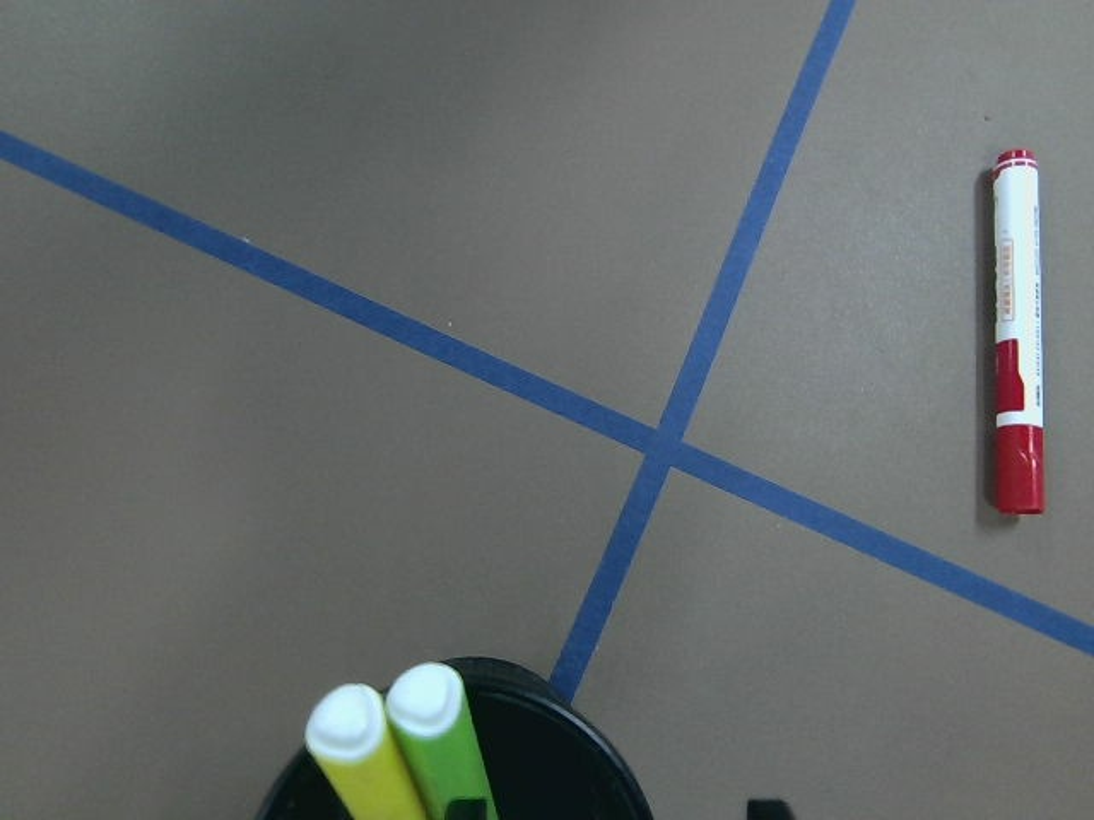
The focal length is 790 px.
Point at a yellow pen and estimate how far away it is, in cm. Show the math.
Position in the image: (351, 743)
Opposite edges: (325, 775), (395, 748)
Span in the image = √((395 − 325)² + (775 − 748)²) = 75 px
True span ≈ 1.4 cm
Depth = focal length × true span / span in the image = 790 × 1.4 / 75 = 14.7 cm
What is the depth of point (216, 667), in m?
0.260
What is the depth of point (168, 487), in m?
0.271
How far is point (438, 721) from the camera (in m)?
0.155
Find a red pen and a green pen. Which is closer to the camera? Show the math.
Red pen: pixel (1019, 392), depth ≈ 28.9 cm
Green pen: pixel (428, 699), depth ≈ 15.6 cm
Compare the depths: 15.6 < 28.9
Closer: green pen
